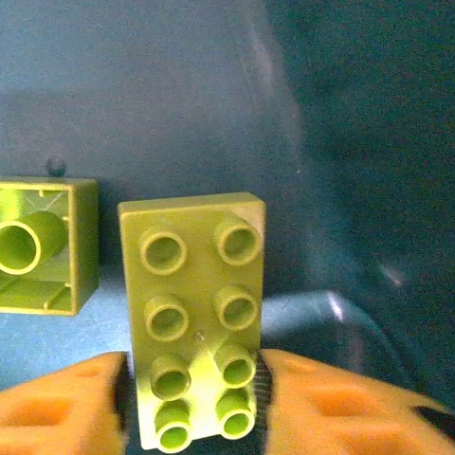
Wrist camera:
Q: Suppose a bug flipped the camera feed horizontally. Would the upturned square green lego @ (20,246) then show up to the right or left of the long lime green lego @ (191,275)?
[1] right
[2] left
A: [1] right
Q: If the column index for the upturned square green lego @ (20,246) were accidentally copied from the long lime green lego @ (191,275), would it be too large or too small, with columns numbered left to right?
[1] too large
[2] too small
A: [1] too large
